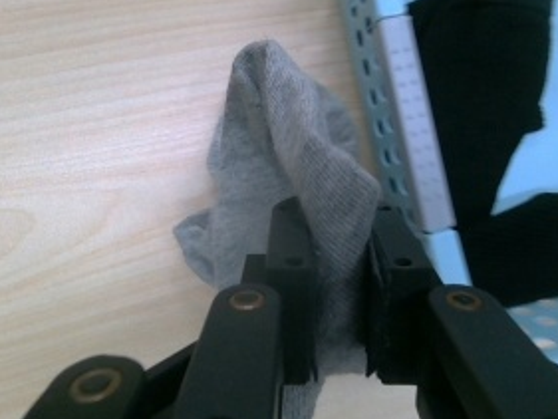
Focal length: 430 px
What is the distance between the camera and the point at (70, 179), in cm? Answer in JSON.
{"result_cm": 21.5}

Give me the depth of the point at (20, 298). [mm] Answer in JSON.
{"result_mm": 212}

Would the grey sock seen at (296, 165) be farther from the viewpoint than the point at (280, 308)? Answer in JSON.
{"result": true}

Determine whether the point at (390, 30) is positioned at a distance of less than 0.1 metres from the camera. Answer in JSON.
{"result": false}

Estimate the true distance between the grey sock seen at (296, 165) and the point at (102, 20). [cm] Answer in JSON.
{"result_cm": 16.9}

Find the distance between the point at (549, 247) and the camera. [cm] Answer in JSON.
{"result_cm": 23.7}

